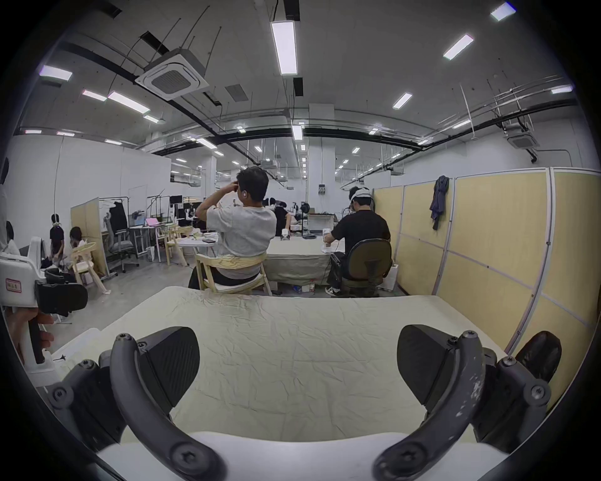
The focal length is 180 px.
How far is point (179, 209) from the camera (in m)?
5.602
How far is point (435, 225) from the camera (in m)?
1.424
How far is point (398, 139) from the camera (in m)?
5.327
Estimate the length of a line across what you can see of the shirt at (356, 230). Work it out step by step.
True size ≈ 48.6 cm
Edge pixels: (335, 239), (385, 220)
Size in the image = √((385 - 335)² + (239 - 220)²) = 53 px
